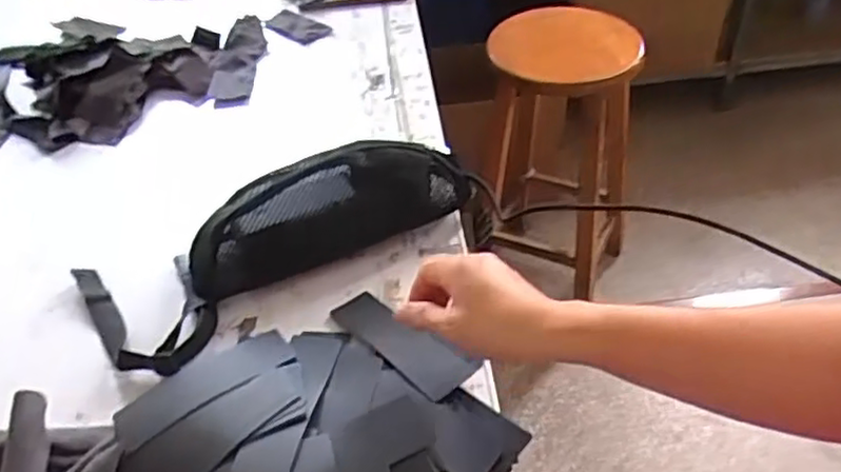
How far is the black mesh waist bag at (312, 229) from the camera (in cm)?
71.8
